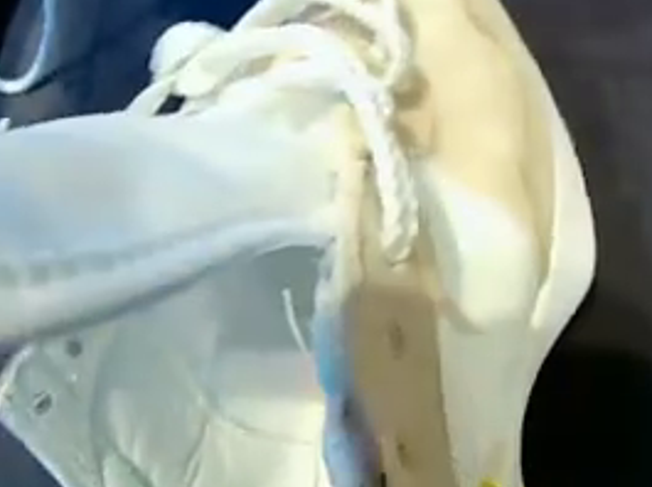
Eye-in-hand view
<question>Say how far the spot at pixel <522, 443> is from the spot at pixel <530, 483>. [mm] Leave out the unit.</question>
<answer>14</answer>
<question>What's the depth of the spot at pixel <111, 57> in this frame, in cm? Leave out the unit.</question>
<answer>31.3</answer>
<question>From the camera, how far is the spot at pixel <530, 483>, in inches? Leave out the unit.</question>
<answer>5.9</answer>
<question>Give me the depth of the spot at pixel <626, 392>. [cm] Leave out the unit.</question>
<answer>14.3</answer>
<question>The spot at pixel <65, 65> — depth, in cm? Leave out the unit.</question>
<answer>34.3</answer>
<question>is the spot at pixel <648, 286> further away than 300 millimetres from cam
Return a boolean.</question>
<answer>false</answer>
